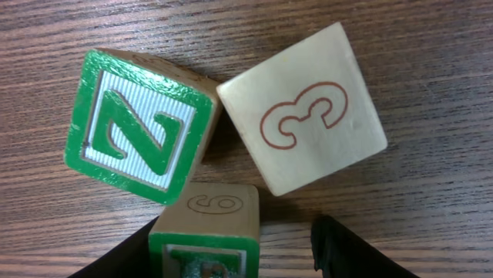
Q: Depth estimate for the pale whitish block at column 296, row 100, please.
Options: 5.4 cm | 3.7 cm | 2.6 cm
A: 5.4 cm
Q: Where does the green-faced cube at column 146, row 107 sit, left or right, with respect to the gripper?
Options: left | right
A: left
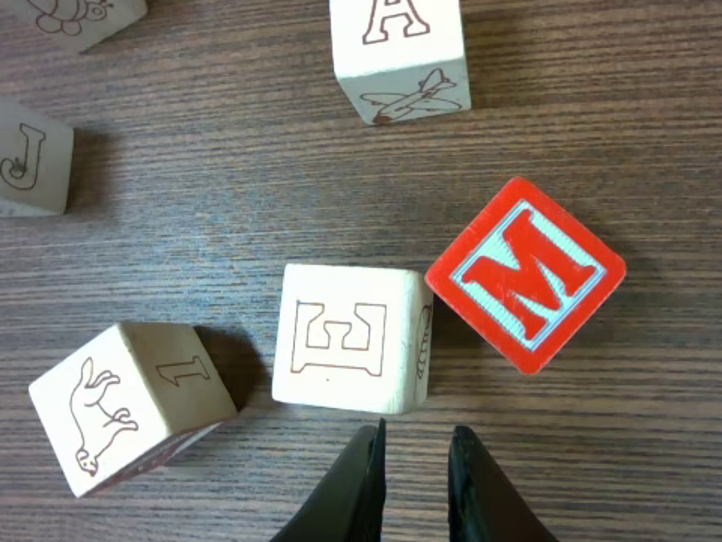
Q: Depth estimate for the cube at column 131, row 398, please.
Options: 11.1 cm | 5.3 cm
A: 11.1 cm
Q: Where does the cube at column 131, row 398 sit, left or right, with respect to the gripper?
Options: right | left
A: left
